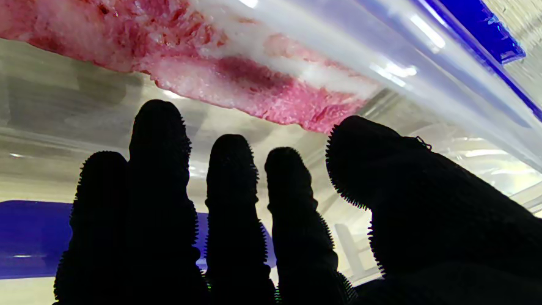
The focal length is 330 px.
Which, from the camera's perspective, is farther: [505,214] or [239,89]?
[239,89]

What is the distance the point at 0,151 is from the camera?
0.13 m

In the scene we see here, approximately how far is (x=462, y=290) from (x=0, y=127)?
14.7 cm

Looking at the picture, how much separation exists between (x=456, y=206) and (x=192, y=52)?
9.1 cm

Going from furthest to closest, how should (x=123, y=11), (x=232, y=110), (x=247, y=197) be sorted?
(x=232, y=110), (x=247, y=197), (x=123, y=11)

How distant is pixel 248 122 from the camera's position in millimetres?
148

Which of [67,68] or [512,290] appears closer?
[512,290]

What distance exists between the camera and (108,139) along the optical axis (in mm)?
140

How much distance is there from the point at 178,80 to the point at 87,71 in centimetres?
3.0

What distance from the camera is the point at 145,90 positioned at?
121 millimetres

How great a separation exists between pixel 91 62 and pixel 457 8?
0.435 ft

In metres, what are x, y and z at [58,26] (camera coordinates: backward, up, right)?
(-0.090, 0.036, -0.060)

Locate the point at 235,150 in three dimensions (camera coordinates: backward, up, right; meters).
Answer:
(-0.119, 0.001, -0.013)

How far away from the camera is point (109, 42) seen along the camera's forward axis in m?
0.10

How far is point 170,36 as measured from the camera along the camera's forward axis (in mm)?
106

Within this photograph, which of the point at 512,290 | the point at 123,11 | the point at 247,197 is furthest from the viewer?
the point at 247,197

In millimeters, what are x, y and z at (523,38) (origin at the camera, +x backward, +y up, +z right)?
(-155, 53, 116)

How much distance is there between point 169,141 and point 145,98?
3.7 cm

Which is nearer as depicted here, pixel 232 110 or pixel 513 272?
pixel 513 272

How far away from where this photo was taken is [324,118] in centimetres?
15.6

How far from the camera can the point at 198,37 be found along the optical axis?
0.11 meters

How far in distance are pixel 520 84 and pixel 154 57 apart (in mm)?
196

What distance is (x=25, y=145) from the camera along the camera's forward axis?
0.422ft
